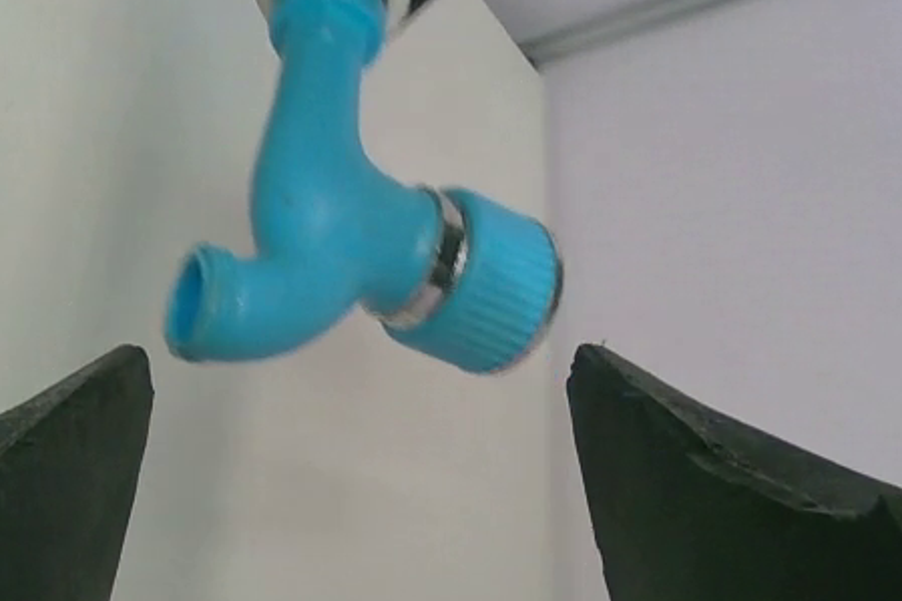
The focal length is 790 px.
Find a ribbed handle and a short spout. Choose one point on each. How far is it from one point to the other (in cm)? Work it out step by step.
Ribbed handle: at (493, 280), depth ≈ 16.8 cm
Short spout: at (211, 322), depth ≈ 13.6 cm
Difference across the image ≈ 5.4 cm
Depth difference = 16.8 − 13.6 = 3.2 cm
Total distance = √(difference across the image² + depth difference²) = √(5.4² + 3.2²) = 6.3 cm
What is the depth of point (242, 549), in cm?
42.8
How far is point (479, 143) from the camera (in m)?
0.779
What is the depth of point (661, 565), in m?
0.105
